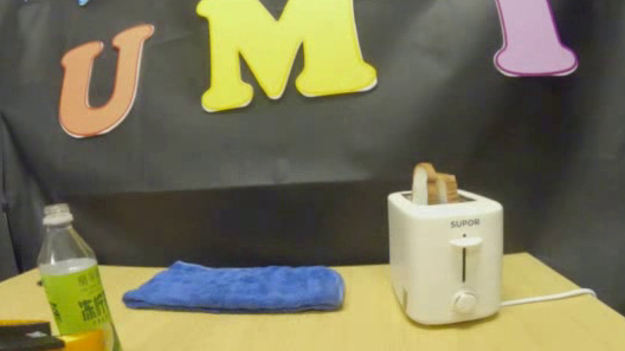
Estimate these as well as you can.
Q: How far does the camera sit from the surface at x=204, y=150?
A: 74.7 cm
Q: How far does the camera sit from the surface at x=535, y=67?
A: 54.4 cm
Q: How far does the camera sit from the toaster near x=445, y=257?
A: 40.7 cm
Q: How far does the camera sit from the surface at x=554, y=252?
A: 59.3 cm
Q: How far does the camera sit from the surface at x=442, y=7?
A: 60.7 cm
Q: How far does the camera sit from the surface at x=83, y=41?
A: 85.8 cm
